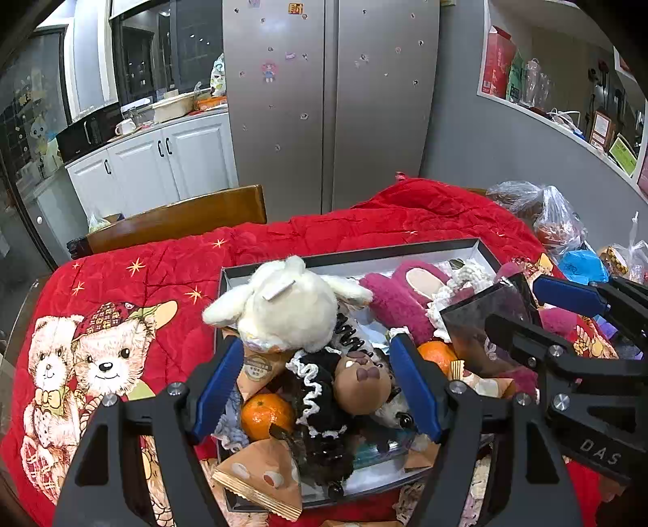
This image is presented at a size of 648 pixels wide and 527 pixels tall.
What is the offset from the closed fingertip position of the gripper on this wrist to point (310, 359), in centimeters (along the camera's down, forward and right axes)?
(2.0, 2.0, -0.4)

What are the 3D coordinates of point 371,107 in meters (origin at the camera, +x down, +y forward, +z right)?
(-0.688, 0.860, 0.227)

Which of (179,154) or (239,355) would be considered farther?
(179,154)

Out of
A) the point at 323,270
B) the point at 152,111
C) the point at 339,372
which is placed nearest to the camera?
the point at 339,372

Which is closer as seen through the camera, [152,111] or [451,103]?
[451,103]

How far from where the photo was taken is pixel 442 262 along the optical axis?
27.3cm

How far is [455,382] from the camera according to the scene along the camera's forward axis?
72mm

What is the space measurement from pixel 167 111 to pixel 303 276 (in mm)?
1570

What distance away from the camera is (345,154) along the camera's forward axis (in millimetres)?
1012

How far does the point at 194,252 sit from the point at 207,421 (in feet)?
0.887

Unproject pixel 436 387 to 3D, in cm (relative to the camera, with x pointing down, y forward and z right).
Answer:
(3.9, 7.1, 4.1)

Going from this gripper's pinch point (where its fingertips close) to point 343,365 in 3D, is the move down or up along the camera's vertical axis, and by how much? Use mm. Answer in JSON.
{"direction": "down", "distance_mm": 20}

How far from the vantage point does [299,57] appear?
0.674m

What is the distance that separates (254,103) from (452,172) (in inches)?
35.14

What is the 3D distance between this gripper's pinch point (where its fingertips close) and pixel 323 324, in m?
0.016

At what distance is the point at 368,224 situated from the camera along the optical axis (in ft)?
1.116

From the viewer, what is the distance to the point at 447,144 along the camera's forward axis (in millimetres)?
916

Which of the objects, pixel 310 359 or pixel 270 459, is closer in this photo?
pixel 270 459

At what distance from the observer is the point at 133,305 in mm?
236

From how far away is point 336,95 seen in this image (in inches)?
31.86

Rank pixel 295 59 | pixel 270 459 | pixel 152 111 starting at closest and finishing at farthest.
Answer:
1. pixel 270 459
2. pixel 295 59
3. pixel 152 111

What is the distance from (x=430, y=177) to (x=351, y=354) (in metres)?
1.219

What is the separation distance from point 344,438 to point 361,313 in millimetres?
119

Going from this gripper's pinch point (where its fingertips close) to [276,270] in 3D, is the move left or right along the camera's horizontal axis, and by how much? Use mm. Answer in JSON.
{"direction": "left", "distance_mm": 25}

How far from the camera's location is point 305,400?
11.4 cm

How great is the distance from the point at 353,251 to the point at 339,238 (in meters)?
0.076

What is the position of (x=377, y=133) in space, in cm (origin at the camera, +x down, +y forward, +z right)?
(-60.7, 94.9, 26.2)
